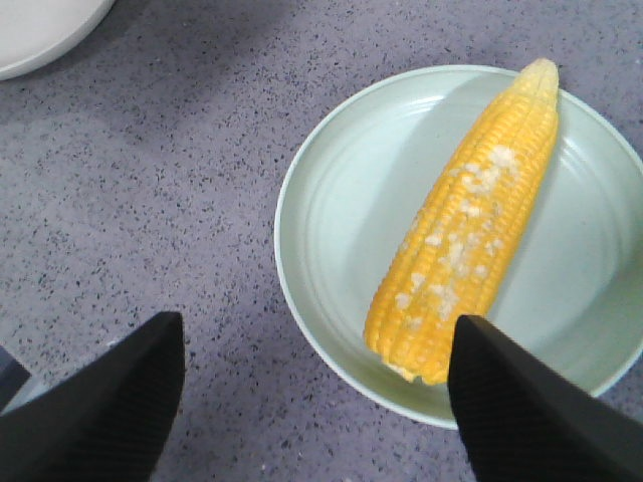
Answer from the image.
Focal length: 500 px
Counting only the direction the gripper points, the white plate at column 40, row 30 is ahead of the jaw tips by 0.265 m.
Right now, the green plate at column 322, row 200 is 0.163 m from the gripper tips.
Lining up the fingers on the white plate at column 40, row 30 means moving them 0.187 m left and 0.072 m up.
